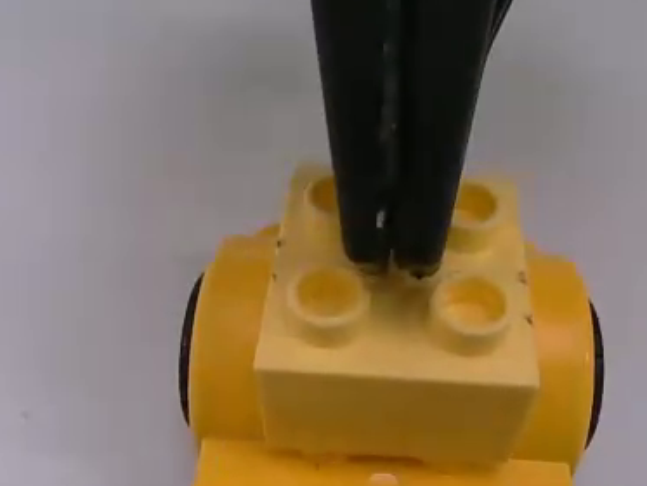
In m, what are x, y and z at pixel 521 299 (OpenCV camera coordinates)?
(0.025, 0.007, 0.083)

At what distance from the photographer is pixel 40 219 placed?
5.93 inches

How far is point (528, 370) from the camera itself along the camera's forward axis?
3.04 inches

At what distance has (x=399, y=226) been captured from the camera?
2.95 inches

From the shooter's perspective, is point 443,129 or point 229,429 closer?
point 443,129

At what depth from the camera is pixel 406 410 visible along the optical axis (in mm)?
80

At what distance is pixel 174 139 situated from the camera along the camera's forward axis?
0.165 metres

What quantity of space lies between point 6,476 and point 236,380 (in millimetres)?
52

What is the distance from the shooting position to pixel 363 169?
2.82 inches

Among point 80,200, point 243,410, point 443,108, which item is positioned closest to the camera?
point 443,108

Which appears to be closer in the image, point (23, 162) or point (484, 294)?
point (484, 294)

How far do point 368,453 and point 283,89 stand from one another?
0.110 metres

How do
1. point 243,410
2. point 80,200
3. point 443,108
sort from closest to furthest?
1. point 443,108
2. point 243,410
3. point 80,200

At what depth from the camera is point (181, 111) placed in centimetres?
17.1

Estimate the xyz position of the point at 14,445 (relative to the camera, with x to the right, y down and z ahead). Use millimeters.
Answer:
(-54, 35, 119)

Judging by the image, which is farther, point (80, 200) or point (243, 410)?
point (80, 200)

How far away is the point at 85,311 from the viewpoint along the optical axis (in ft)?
0.444

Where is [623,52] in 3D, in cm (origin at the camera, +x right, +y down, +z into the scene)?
(8.0, -5.1, 18.0)

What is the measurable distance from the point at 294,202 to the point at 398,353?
0.027 m

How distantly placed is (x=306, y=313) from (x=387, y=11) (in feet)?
0.112

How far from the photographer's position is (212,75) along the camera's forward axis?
0.179m

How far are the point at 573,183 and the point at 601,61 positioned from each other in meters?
0.046
